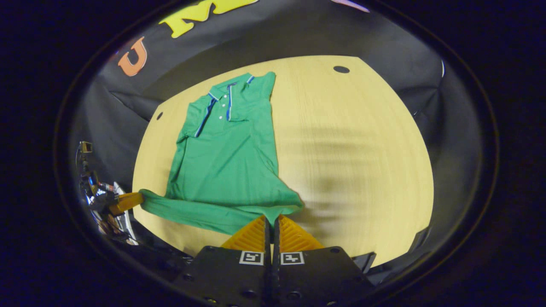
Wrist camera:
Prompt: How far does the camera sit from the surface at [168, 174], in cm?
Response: It's roughly 33 centimeters from the lens.

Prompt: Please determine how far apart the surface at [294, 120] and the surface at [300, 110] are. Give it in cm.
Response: It's about 3 centimeters.

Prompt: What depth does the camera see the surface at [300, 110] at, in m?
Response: Looks like 0.28 meters.

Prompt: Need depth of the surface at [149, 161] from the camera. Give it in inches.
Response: Around 16 inches.

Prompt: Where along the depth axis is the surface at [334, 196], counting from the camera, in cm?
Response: That's 20 centimeters.

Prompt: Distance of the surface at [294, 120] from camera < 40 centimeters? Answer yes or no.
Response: yes

